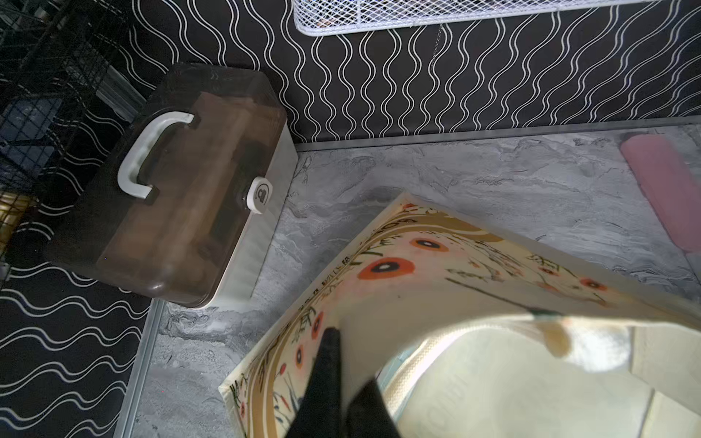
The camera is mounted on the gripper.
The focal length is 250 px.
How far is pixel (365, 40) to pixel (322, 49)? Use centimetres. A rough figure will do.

About 7 centimeters.

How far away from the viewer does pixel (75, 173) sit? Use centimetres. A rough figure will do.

About 39 centimeters.

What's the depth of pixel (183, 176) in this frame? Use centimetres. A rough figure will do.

About 32 centimeters.

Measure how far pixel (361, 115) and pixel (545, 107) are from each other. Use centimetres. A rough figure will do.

About 38 centimeters.

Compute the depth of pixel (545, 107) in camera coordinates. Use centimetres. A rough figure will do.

About 51 centimeters.

